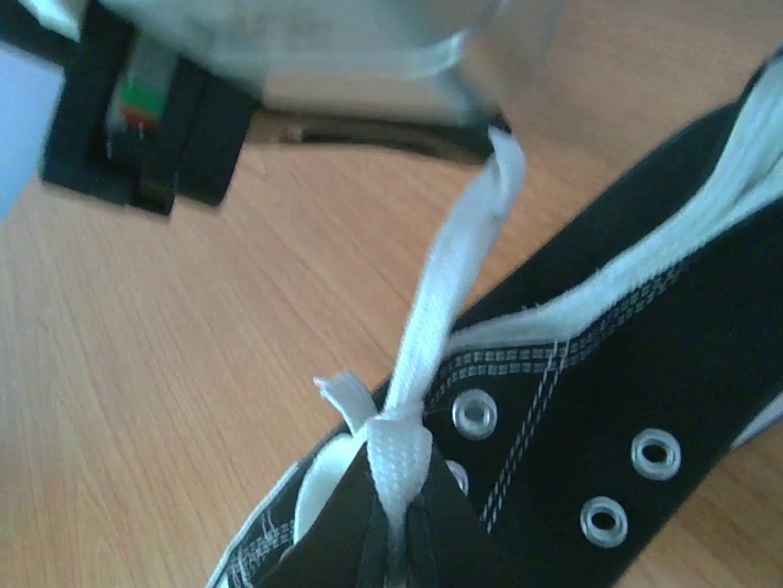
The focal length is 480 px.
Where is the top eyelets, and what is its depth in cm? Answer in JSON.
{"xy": [475, 417], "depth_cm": 10.9}
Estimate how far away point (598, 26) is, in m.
0.173
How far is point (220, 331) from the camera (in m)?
0.237
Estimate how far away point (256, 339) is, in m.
0.221
